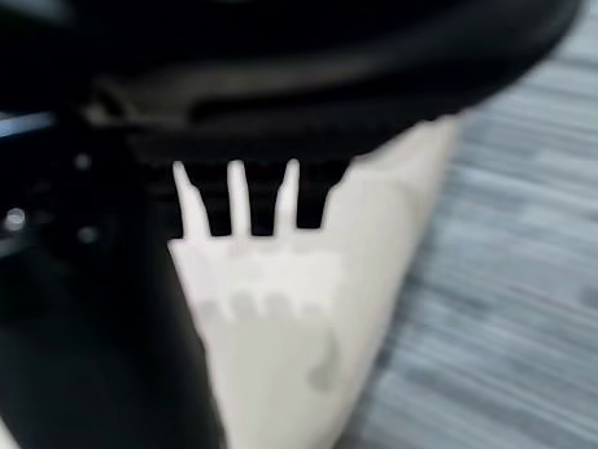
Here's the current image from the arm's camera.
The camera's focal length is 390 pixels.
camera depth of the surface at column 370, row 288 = 33 centimeters.
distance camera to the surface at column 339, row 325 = 29 centimeters.
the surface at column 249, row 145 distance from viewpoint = 7 centimeters.
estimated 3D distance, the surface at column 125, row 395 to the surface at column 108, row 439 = 1 centimeter.
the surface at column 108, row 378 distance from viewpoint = 7 centimeters.
